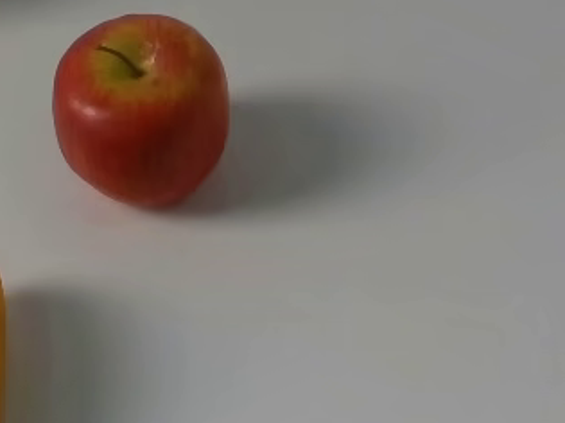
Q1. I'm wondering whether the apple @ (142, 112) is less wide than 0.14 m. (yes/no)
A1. Yes

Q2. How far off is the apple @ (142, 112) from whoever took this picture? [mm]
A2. 449 mm from the camera.

